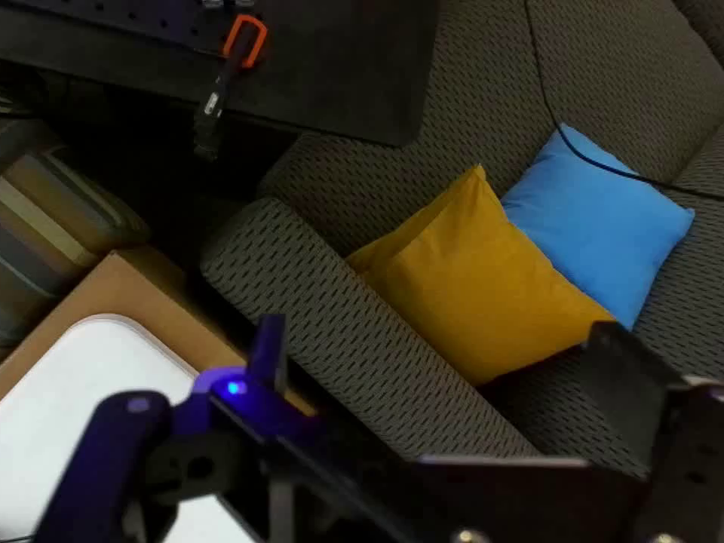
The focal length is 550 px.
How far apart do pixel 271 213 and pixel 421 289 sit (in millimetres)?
216

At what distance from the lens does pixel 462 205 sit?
70.6 centimetres

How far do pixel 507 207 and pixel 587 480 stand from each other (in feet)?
2.47

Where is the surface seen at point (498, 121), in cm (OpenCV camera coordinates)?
(21.2, -23.5, 87.7)

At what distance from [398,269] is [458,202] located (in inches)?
4.50

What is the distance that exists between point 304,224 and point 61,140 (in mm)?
276

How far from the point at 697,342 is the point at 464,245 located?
0.35 m

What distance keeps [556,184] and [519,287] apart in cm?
19.9

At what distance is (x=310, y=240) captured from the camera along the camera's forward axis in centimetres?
63.4

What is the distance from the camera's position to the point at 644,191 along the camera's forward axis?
0.84m

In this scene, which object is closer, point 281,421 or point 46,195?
point 281,421

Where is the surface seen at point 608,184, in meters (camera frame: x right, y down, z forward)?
(0.358, -0.127, 0.824)

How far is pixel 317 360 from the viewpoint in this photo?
63.2cm

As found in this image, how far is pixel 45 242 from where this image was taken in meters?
0.54

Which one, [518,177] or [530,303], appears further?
[518,177]

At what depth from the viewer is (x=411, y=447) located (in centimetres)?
66.5

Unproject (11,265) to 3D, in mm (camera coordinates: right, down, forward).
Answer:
(-348, -6, 536)

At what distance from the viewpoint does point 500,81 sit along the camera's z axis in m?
0.88

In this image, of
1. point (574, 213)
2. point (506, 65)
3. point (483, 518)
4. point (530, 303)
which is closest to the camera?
point (483, 518)

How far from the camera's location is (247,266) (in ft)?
2.01

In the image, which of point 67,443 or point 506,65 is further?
point 506,65

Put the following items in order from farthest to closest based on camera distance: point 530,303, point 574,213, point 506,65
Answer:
1. point 506,65
2. point 574,213
3. point 530,303

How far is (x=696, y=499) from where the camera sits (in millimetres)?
80
